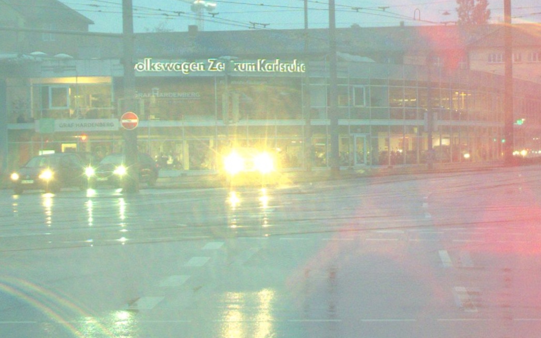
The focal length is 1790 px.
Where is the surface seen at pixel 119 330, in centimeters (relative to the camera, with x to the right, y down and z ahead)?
(-511, 542, 6041)

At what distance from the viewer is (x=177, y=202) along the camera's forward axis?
6070 cm

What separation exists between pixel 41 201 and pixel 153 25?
274 inches

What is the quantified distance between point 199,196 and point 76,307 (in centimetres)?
555

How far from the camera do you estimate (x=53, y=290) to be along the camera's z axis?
60288 mm

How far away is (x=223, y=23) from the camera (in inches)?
2384

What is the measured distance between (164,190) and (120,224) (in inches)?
73.9

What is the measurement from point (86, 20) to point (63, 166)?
4967mm

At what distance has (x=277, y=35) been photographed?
60585mm

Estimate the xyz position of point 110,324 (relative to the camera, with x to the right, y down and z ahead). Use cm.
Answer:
(-542, 522, 6045)

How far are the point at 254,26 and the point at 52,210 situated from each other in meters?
9.21

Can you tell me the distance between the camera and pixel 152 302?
199 ft

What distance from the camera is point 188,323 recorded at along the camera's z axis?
198 feet

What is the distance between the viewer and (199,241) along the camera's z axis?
60.7 metres

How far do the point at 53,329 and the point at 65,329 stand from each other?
38cm

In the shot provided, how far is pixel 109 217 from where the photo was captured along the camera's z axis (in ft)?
198

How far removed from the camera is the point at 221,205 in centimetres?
6065

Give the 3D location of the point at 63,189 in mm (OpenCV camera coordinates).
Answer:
(-6996, 693, 60380)
